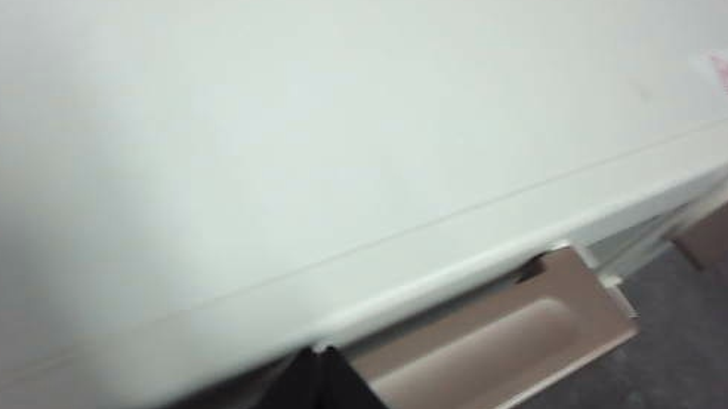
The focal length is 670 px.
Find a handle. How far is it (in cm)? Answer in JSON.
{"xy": [503, 343], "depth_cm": 14.9}
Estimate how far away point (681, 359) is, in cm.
42.7
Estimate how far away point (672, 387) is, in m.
0.41
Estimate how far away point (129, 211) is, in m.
0.13
